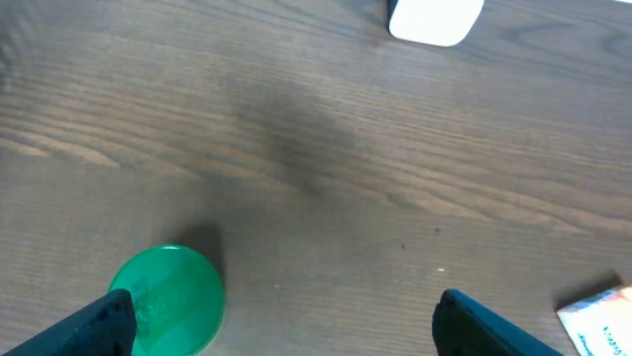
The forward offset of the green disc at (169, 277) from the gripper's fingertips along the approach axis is 3.7 in.
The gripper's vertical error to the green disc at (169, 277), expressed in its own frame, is 2.8 in down.
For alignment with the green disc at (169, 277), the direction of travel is left.
